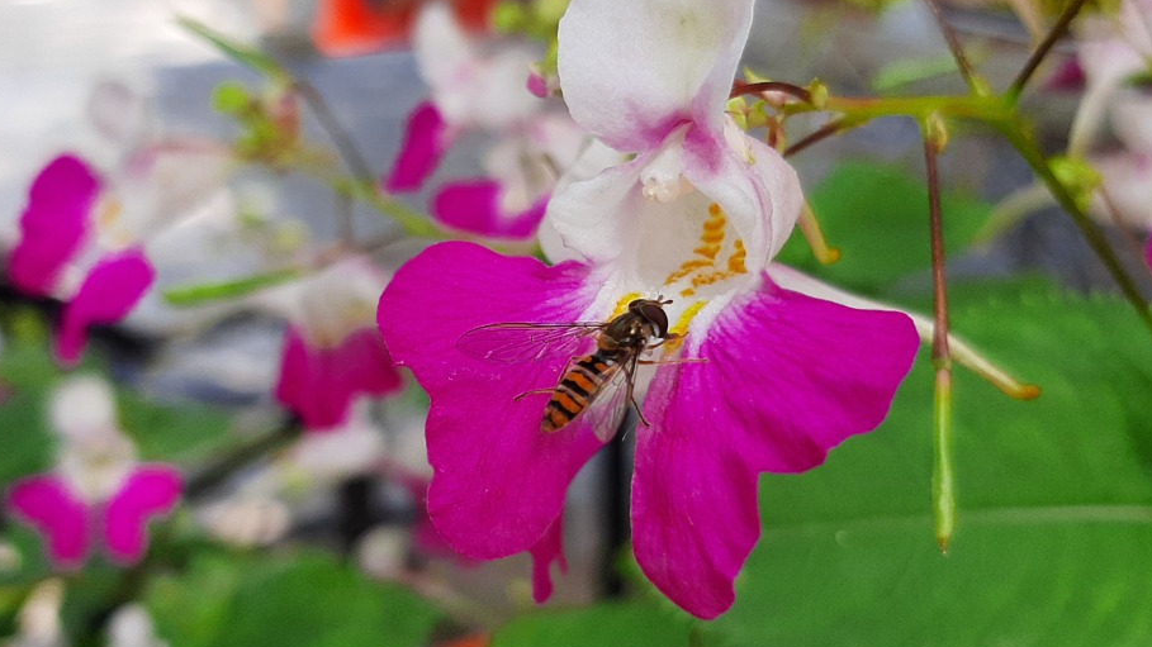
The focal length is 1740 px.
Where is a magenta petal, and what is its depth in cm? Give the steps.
Position in the image: (752, 429)
Opposite edges: (641, 565), (848, 309)
Apparent size = sqrt((848 - 641)^2 + (565 - 309)^2) = 329 px
Actual size: about 1.8 cm
Distance = focal length * actual size / apparent size = 1740 * 1.8 / 329 = 9.5 cm
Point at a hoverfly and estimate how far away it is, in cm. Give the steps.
Position in the image: (584, 371)
Opposite edges: (456, 345), (678, 339)
Apparent size = sqrt((678 - 456)^2 + (345 - 339)^2) = 222 px
Actual size: about 1.3 cm
Distance = focal length * actual size / apparent size = 1740 * 1.3 / 222 = 10.2 cm
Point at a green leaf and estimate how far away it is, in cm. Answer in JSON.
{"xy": [1028, 537], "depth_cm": 11.5}
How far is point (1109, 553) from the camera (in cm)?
11.5
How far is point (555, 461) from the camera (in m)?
0.101
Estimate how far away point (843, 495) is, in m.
0.116
